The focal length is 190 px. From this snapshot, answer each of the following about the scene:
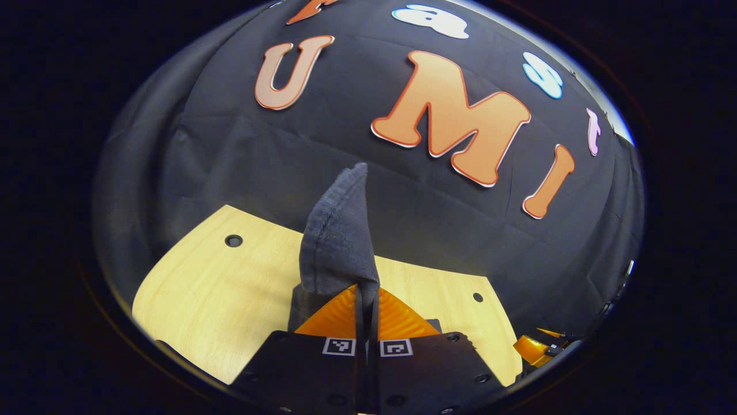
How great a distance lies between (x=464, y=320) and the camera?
15.79 inches

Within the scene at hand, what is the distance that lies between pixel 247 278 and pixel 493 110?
773 mm

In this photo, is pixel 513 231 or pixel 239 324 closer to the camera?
pixel 239 324

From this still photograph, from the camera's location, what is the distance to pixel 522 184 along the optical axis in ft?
1.284

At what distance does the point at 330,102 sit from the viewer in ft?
1.215

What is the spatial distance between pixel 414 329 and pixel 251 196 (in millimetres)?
612

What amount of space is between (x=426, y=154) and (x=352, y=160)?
0.611 ft

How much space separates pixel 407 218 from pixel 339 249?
1.345 ft

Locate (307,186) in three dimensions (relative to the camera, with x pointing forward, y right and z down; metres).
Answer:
(0.485, -0.165, -0.079)

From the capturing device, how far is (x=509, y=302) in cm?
63.4

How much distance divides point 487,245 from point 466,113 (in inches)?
18.65

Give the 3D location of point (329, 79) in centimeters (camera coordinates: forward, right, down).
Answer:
(33.9, -9.4, -37.4)

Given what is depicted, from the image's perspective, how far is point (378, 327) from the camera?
0.082 m

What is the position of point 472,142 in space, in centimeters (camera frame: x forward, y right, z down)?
(38.4, 26.7, -19.9)

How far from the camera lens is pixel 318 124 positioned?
1.313ft

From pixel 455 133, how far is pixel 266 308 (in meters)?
0.626

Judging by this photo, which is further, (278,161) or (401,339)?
(278,161)

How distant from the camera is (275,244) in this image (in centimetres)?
46.8

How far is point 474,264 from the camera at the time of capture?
58.3 cm

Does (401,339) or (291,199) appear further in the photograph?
(291,199)

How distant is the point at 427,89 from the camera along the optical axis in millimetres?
331

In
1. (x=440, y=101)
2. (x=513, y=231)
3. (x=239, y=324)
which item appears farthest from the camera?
(x=513, y=231)

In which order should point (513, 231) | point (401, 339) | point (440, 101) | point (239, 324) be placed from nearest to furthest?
1. point (401, 339)
2. point (239, 324)
3. point (440, 101)
4. point (513, 231)
